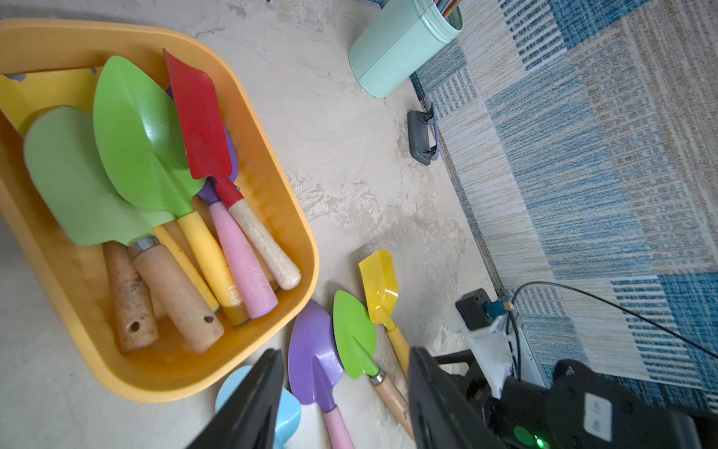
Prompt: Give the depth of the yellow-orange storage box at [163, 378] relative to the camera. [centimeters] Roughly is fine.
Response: approx. 17 cm

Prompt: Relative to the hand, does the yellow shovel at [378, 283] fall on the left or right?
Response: right

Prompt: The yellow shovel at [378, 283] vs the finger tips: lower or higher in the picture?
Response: higher

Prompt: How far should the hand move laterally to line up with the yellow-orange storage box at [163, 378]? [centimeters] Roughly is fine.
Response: left 12 cm

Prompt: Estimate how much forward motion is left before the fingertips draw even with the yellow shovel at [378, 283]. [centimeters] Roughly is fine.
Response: approx. 20 cm

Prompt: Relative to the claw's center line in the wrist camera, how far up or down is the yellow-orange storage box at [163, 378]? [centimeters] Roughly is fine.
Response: down 8 cm

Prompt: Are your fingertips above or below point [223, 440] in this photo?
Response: above

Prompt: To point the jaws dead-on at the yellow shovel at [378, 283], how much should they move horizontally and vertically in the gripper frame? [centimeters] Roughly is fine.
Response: right 4 cm, down 14 cm

